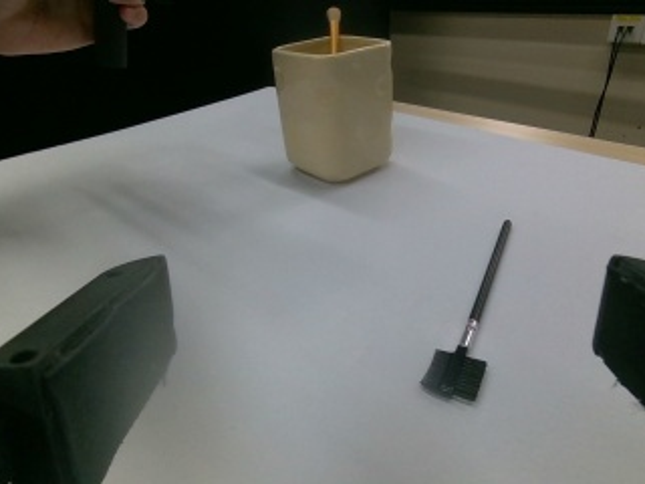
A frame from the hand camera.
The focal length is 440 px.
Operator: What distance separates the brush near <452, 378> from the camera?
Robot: It's 8.0 in away.
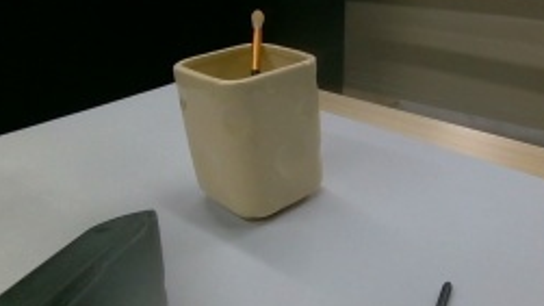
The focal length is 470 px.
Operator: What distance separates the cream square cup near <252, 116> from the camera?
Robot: It's 12.2 in away.
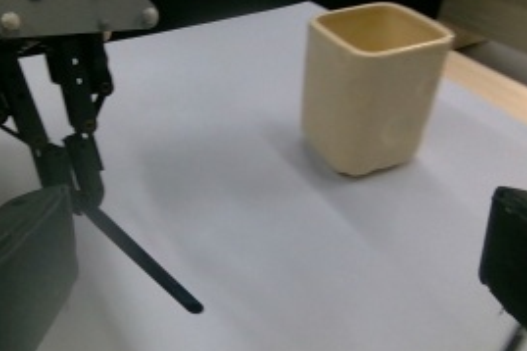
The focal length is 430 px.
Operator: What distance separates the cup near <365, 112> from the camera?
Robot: It's 11.8 in away.
